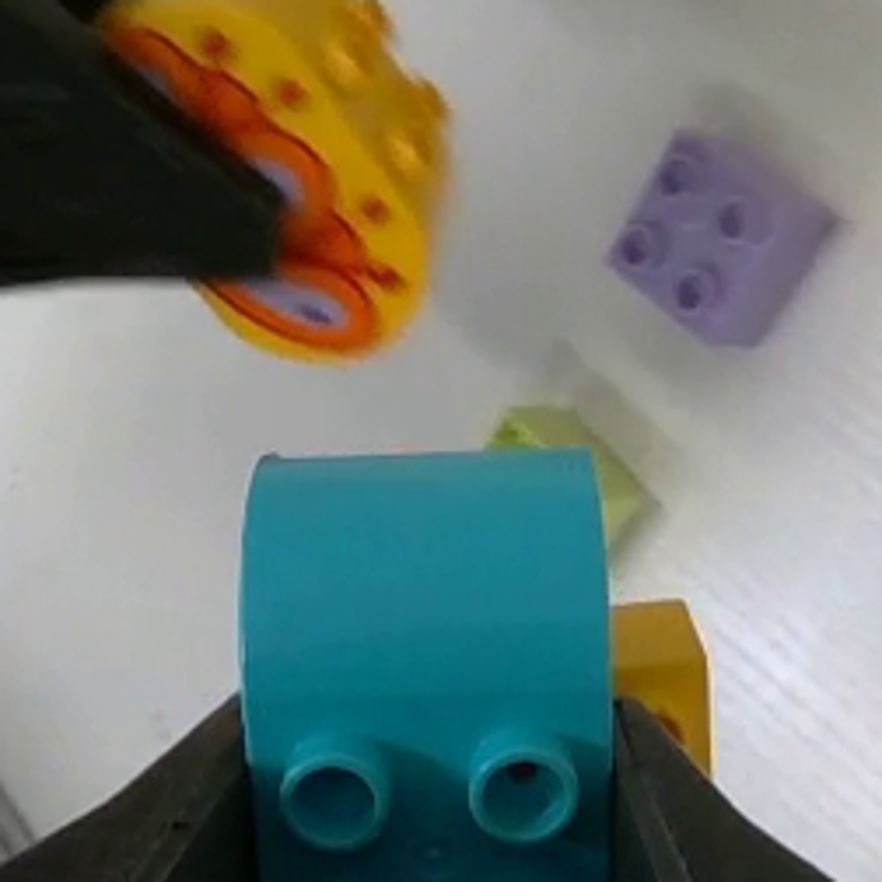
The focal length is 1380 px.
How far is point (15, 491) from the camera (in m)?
0.462
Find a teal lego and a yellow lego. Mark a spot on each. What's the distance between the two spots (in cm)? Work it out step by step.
Teal lego: pixel (421, 593), depth ≈ 11.7 cm
Yellow lego: pixel (250, 33), depth ≈ 18.9 cm
Gap in the image plane ≈ 8.0 cm
Depth gap = 18.9 − 11.7 = 7.2 cm
Total distance = √(gap in the image plane² + depth gap²) = √(8.0² + 7.2²) = 10.8 cm
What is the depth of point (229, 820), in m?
0.112
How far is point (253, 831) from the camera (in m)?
0.121
